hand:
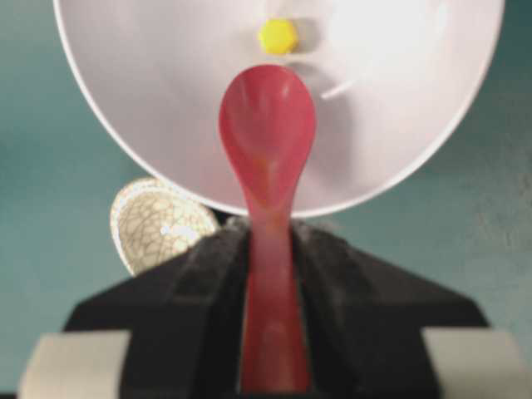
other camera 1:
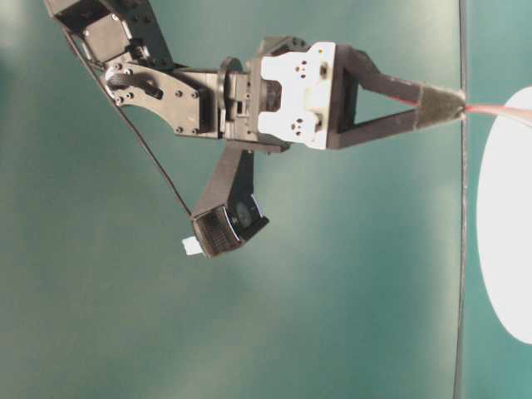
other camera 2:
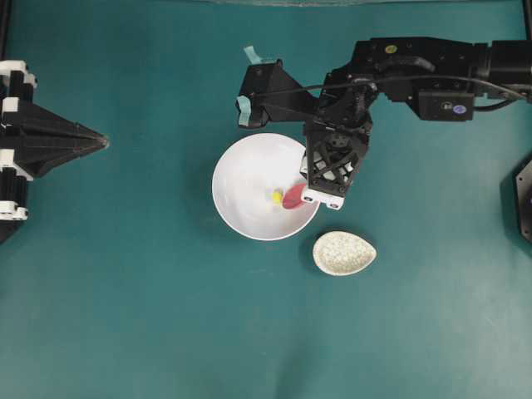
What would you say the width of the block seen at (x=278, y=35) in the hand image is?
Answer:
1.5 cm
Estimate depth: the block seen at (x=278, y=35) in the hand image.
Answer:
20.9 cm
